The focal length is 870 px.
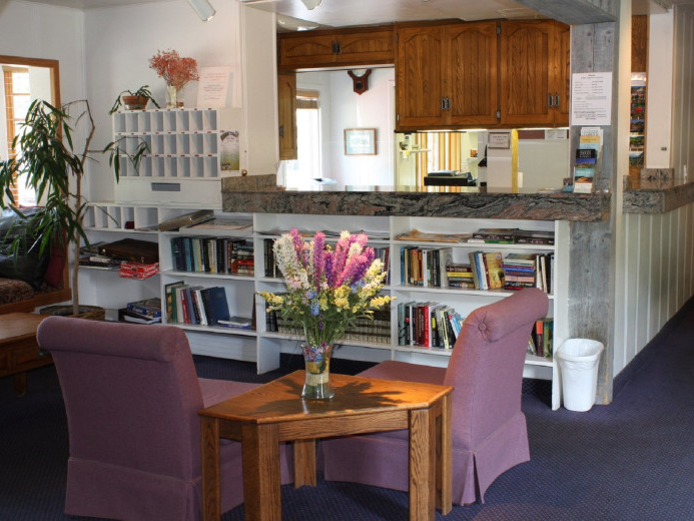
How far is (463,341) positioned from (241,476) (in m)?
1.04

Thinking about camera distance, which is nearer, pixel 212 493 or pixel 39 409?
pixel 212 493

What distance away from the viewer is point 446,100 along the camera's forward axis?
739 cm

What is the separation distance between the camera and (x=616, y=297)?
5.06 meters

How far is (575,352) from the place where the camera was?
193 inches

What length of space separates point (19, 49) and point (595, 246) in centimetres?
444

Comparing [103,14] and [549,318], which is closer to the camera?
[549,318]

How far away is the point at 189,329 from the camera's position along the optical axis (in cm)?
596

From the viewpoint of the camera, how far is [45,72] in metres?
6.99

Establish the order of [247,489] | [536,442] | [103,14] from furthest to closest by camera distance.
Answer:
[103,14] > [536,442] > [247,489]

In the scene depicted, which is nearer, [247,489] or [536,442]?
[247,489]

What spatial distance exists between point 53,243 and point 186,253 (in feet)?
4.36

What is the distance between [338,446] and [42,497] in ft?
4.28

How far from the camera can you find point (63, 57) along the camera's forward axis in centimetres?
681

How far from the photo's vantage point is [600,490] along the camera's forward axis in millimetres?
3788

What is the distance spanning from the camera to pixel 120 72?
672 cm

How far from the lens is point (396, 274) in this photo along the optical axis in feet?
17.4

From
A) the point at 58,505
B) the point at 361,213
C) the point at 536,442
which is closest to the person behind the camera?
the point at 58,505

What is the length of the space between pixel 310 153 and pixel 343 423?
27.7ft

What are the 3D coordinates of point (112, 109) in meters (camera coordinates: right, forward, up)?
(-1.69, 6.32, 1.09)

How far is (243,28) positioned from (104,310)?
7.28 ft

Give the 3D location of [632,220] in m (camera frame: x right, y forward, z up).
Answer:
(1.74, 5.32, 0.24)

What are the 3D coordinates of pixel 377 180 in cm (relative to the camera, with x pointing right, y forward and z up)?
(39, 1134, 103)
